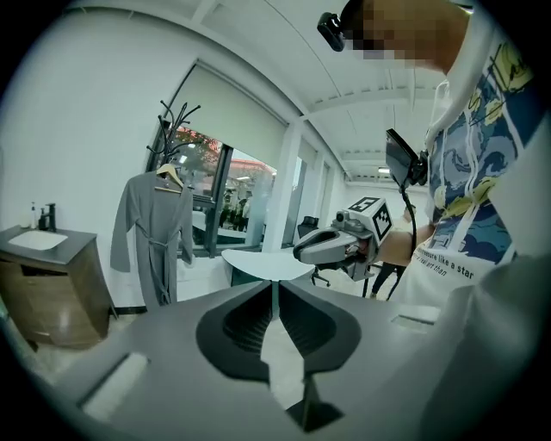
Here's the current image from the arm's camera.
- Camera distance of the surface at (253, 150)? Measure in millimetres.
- 1518 millimetres
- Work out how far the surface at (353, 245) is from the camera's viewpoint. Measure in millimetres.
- 196 millimetres
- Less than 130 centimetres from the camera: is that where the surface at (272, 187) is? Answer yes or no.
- no
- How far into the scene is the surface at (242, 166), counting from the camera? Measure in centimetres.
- 160.4 centimetres
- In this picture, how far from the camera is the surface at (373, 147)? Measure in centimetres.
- 224.7 centimetres
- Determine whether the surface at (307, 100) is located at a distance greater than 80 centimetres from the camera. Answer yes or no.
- yes
